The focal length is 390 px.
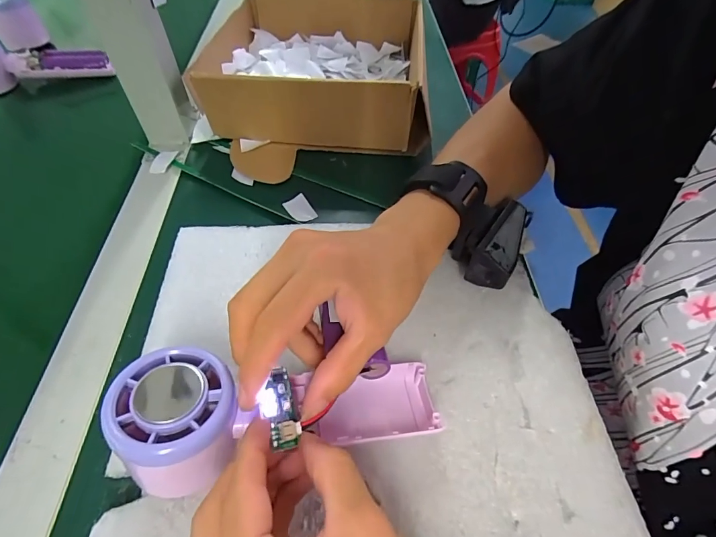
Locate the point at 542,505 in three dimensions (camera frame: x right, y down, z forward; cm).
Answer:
(9.6, 12.3, 20.7)

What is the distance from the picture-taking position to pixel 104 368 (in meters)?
0.253

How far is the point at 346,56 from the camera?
0.462 meters

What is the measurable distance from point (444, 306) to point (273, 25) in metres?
0.432

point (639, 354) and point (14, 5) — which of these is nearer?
point (639, 354)

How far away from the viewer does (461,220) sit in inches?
10.37

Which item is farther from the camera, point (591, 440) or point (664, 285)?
point (591, 440)

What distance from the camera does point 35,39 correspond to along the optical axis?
0.507m

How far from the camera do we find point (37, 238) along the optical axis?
613 mm

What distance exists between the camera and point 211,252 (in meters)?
0.299

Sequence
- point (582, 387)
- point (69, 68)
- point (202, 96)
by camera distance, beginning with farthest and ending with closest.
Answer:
1. point (69, 68)
2. point (202, 96)
3. point (582, 387)

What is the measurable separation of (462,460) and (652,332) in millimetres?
124

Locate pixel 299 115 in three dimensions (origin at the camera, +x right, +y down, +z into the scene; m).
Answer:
(-0.055, -0.144, 0.360)

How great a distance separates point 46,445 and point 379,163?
1.080ft

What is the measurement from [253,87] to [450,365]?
0.918 ft

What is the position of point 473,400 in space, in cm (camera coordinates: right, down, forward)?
(7.0, 8.0, 24.0)

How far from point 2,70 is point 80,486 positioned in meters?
0.481

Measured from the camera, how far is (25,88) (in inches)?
18.58

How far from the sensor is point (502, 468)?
0.714ft

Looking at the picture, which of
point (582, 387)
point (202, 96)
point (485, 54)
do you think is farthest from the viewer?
point (485, 54)

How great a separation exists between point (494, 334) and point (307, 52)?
38.9 centimetres

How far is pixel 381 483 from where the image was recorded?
0.707 feet

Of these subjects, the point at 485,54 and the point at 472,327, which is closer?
the point at 472,327
